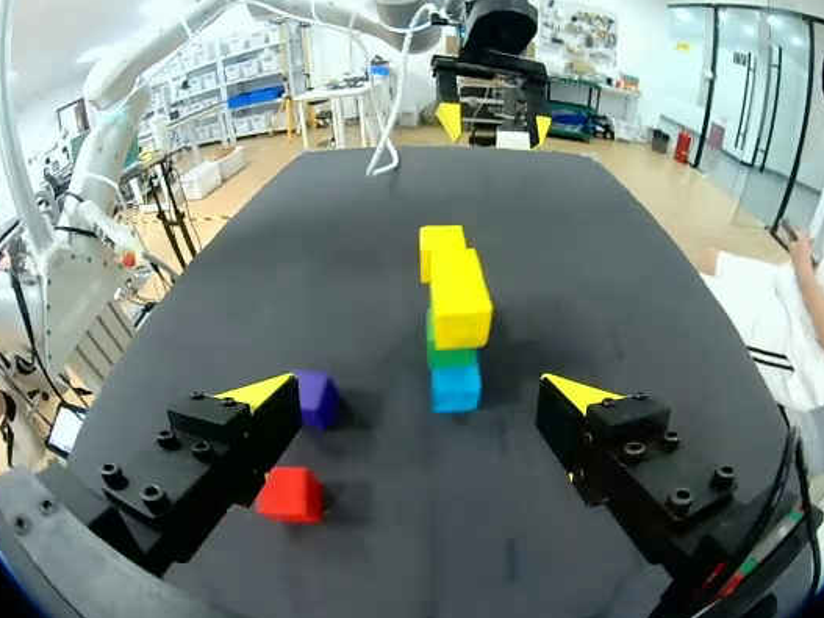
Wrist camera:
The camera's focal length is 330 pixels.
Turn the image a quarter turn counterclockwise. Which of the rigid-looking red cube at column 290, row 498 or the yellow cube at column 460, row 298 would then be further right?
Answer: the rigid-looking red cube
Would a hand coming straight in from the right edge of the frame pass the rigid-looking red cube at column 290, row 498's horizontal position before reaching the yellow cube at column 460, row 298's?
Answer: no
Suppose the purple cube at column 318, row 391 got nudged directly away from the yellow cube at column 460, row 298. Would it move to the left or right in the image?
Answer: left
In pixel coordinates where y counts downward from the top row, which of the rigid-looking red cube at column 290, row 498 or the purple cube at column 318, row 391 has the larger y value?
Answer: the rigid-looking red cube
